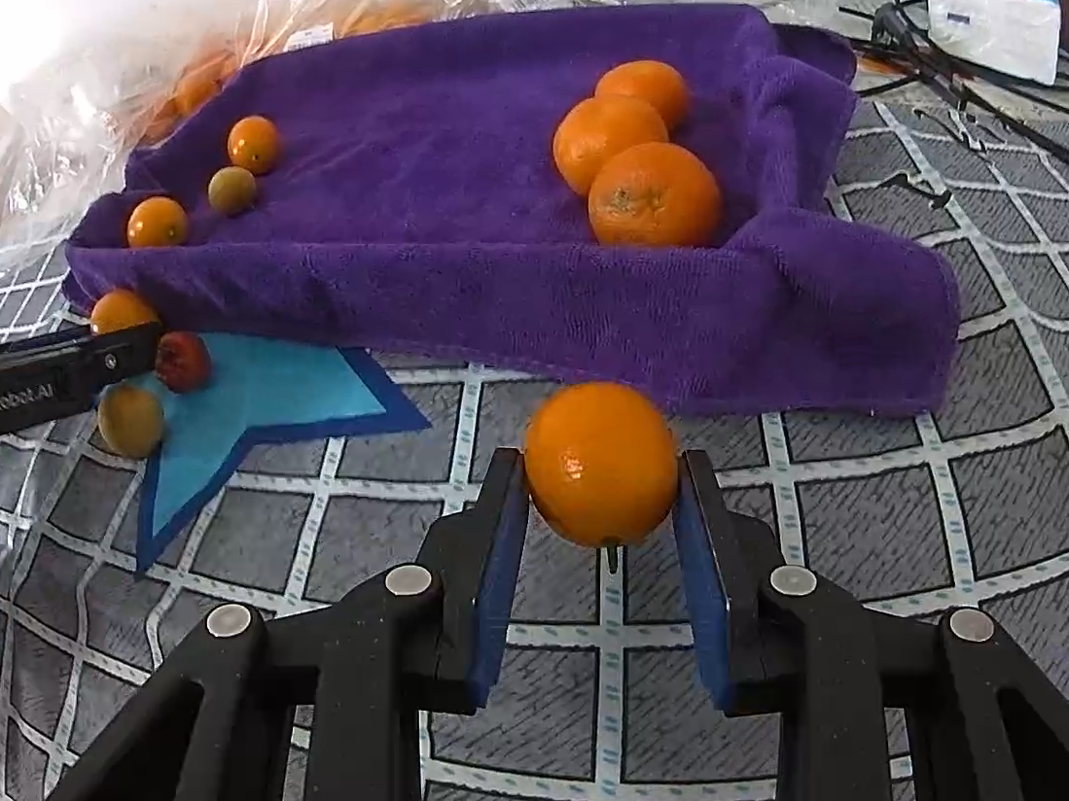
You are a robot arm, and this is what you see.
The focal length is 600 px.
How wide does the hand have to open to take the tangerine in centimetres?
2.9 centimeters
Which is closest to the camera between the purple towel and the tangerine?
the tangerine
